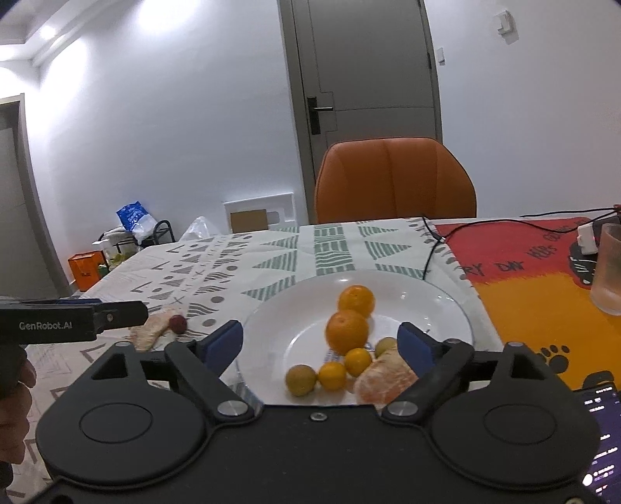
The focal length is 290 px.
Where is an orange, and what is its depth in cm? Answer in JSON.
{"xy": [348, 328], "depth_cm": 24.9}
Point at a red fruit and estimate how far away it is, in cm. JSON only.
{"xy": [177, 322], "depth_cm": 32.1}
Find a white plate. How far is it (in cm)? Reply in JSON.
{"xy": [283, 335], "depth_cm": 28.6}
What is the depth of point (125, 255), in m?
1.90
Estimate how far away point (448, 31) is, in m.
1.08
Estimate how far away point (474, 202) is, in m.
0.75
